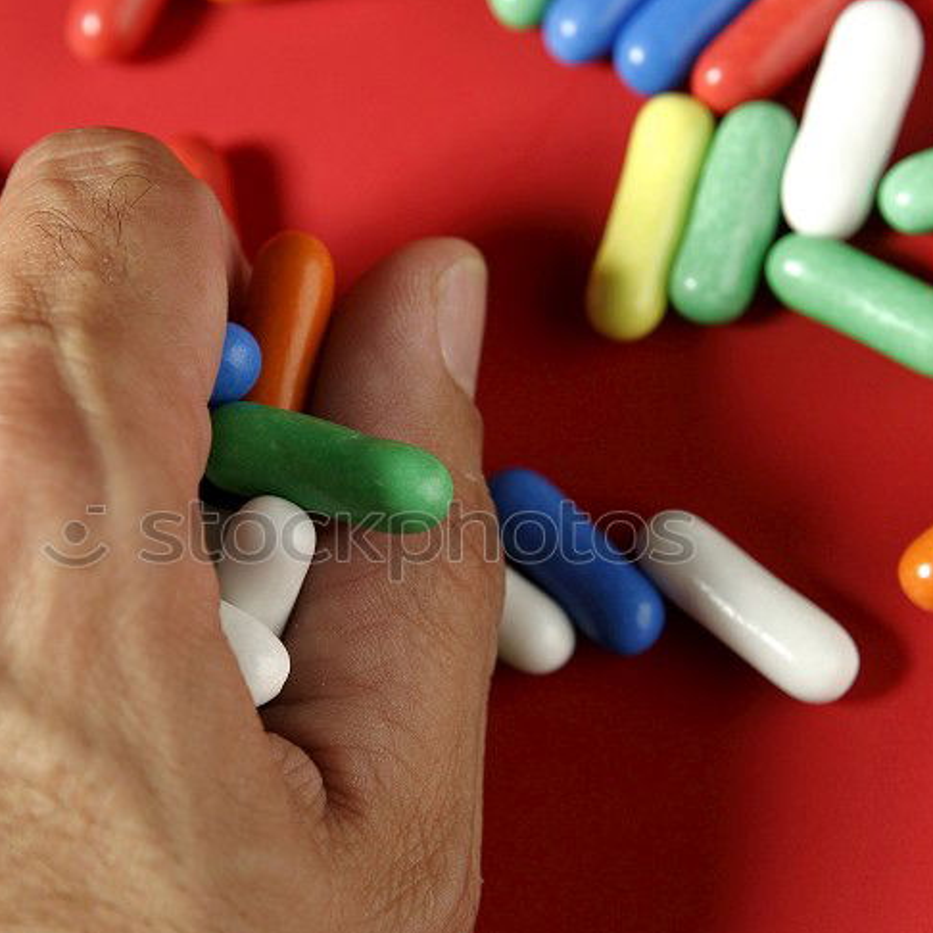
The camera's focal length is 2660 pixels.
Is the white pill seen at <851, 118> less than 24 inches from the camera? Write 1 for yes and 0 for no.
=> 1
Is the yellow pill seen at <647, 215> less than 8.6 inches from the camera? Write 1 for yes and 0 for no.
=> 0
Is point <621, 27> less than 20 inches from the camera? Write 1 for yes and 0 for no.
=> 1
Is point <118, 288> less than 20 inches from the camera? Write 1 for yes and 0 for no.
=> 1
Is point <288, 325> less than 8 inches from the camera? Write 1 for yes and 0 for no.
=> 0
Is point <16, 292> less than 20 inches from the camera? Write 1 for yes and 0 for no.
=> 1
